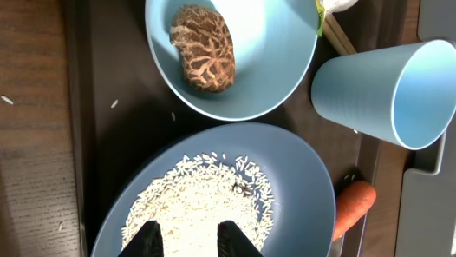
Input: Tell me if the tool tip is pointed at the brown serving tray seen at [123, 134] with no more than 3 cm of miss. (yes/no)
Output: no
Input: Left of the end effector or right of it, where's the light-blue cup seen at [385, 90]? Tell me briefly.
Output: Easy: right.
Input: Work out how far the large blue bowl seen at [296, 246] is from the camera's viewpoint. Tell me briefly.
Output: 26.2 cm from the camera.
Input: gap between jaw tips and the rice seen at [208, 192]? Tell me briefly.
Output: The fingertips are 14.5 cm from the rice seen at [208, 192].
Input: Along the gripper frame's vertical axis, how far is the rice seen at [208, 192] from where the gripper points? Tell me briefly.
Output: Shift 7.6 cm down.
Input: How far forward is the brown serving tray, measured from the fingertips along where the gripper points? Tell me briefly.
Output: Looks like 11.2 cm.
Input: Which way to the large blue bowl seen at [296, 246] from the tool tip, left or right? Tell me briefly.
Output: I'd say right.
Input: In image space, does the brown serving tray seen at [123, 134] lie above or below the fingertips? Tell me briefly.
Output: The brown serving tray seen at [123, 134] appears above the fingertips in the photo.
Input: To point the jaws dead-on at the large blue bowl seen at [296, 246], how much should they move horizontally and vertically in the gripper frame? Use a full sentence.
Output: The gripper should go 10.0 cm to the right and 13.6 cm down.
